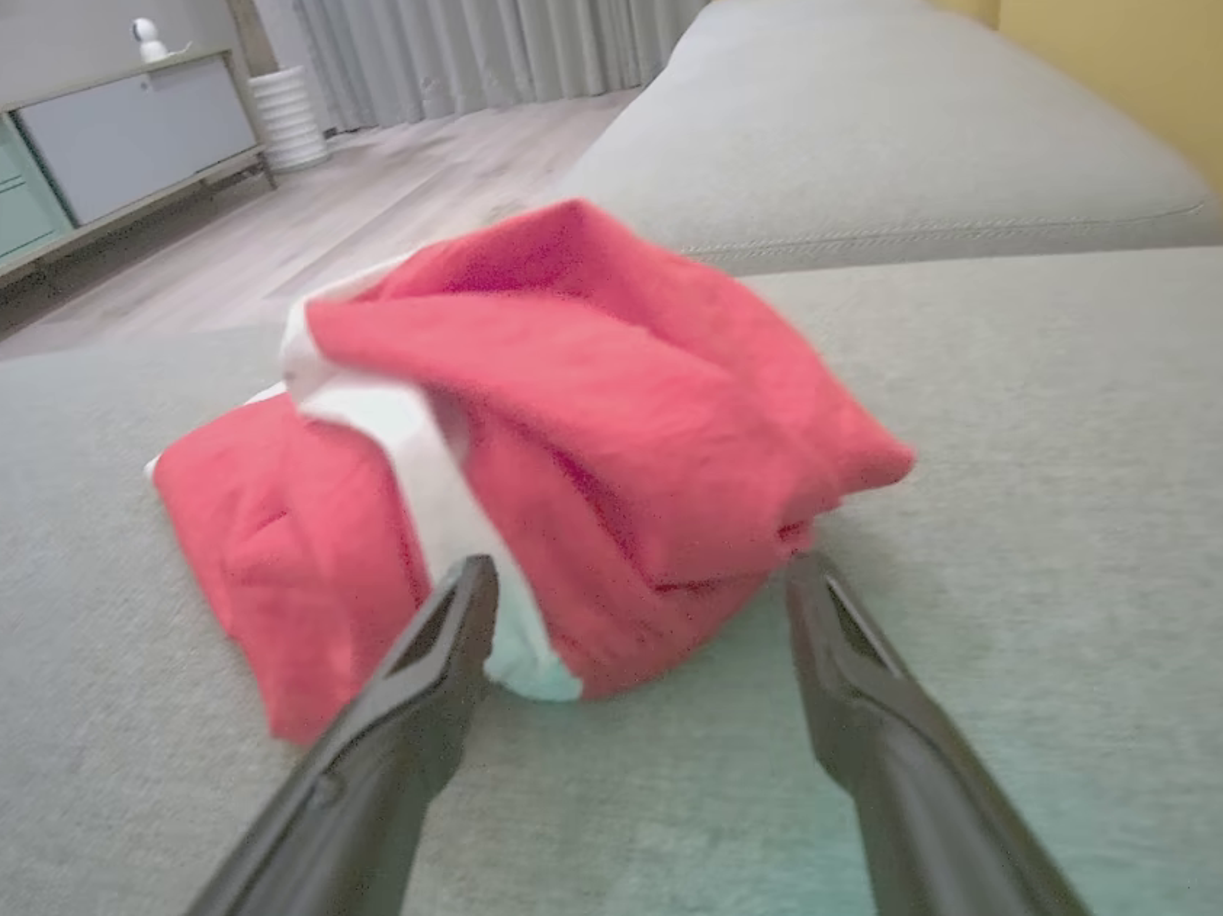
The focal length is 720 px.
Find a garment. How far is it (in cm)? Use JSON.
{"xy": [571, 447], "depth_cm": 13.6}
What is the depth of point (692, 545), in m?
0.137
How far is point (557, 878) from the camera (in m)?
0.139
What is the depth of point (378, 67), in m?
3.461
